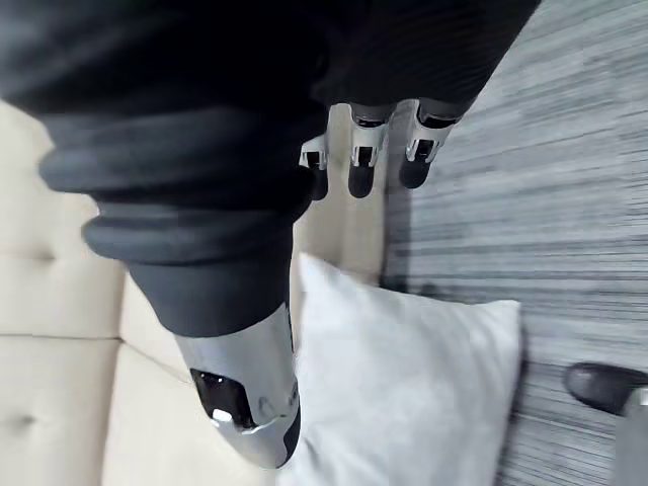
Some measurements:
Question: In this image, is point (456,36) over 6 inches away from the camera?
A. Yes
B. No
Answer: B. No

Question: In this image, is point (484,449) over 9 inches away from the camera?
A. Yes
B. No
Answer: A. Yes

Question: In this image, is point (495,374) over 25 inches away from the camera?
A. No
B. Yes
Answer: A. No

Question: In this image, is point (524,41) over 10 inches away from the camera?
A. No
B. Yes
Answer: B. Yes

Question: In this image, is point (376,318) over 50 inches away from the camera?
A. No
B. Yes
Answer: A. No

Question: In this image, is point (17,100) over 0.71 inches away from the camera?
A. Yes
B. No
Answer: A. Yes

